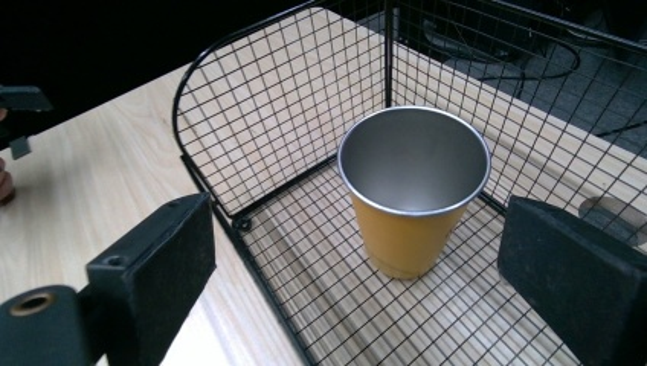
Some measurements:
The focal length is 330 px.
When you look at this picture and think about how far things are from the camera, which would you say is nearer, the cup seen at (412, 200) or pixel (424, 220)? pixel (424, 220)
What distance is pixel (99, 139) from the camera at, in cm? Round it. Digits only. 44
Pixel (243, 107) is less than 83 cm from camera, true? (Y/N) Y
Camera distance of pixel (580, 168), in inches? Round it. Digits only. 12
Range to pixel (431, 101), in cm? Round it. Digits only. 38
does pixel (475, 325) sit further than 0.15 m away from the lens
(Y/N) Y
